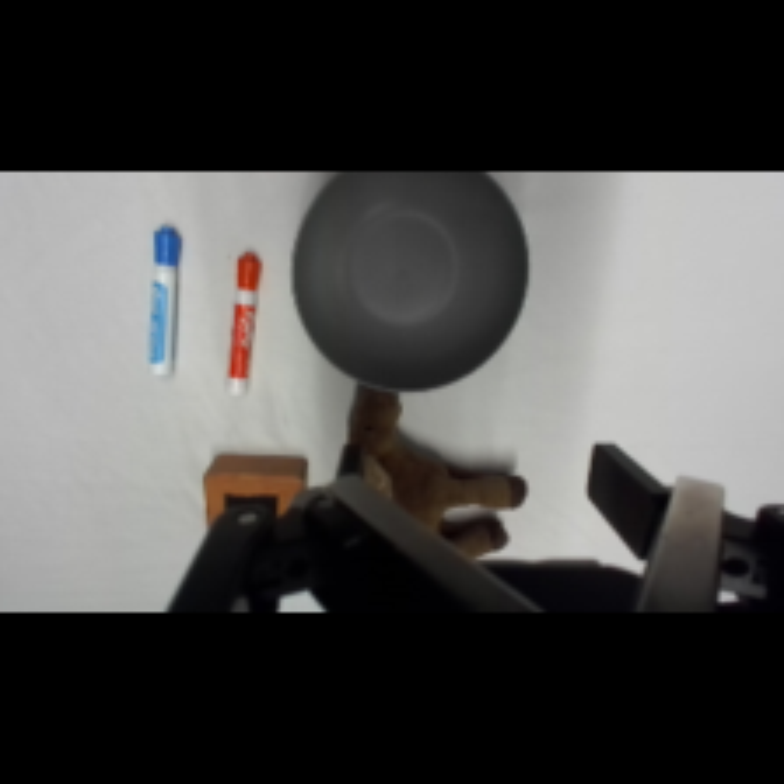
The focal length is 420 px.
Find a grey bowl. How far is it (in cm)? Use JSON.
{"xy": [407, 281], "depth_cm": 37.0}
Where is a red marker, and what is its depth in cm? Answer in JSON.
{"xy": [250, 278], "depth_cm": 35.3}
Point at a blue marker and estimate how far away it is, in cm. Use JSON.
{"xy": [166, 239], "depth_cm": 34.0}
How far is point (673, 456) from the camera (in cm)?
45.7
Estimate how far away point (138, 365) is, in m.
0.382
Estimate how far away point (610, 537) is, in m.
0.488
